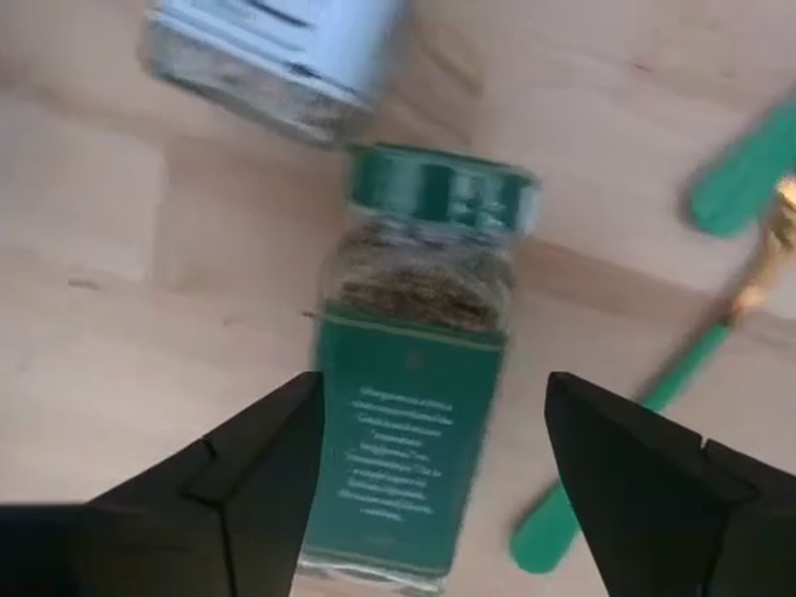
Would the NumPy slice img[:, :img.shape[1] // 2] include the fork at (760, 284)? Answer in JSON. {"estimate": "no"}
Would someone who claims the fork at (760, 284) lies left of the image centre be mistaken? Answer in JSON. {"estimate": "yes"}
